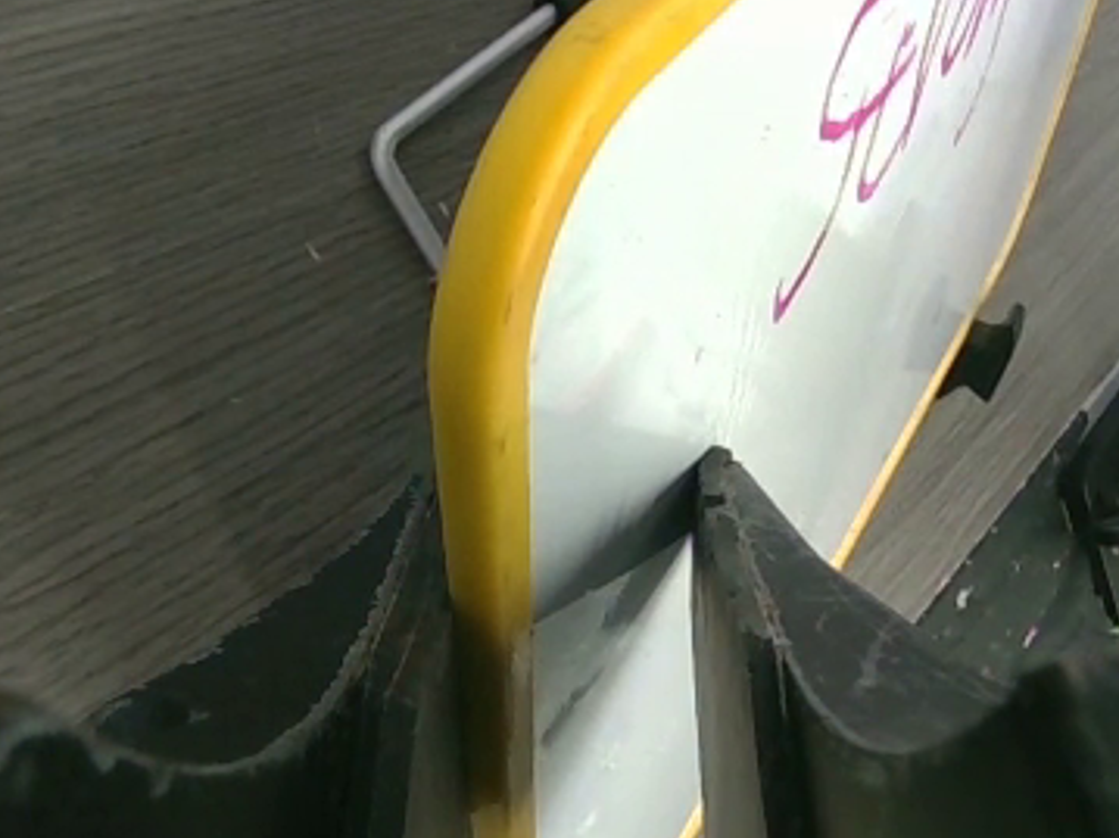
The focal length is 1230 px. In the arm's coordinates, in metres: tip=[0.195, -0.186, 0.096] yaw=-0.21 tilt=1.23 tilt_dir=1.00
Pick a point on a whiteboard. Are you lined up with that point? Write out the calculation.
Whiteboard: pixel (740, 216)
Going straight down, the gripper lands at: (216, 510)
Gap right in the image ≈ -0.015 m (as if seen from straight overhead; perspective puts the point's pixel right of the landing spot)
Gap up in the image ≈ 0.022 m
Image right, in the arm's axes = (cos(yaw), sin(yaw)) = (cos(-0.21), sin(-0.21)) = (0.978, -0.208)
Image up, in the arm's axes = (-sin(yaw), cos(yaw)) = (0.208, 0.978)
Move = gap right × image right + gap up × image up = -0.015 × (0.978, -0.208) + 0.022 × (0.208, 0.978) = (-0.010, 0.025) m
Target = tip + move = (0.195, -0.186) + (-0.010, 0.025) = (0.185, -0.161) m
Distance to move = √((-0.010)² + 0.025²) = 0.027 m
Lined up (within 0.02 m)? 0.027 ≥ 0.02, so no
